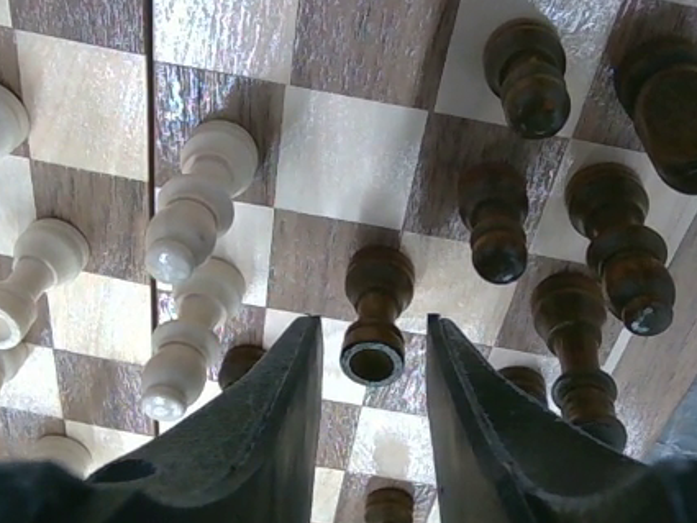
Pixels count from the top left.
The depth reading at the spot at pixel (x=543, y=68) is twelve centimetres.
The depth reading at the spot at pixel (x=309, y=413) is twelve centimetres.
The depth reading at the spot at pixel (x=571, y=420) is fourteen centimetres.
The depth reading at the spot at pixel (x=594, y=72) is fourteen centimetres.
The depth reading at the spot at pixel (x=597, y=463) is seven centimetres.
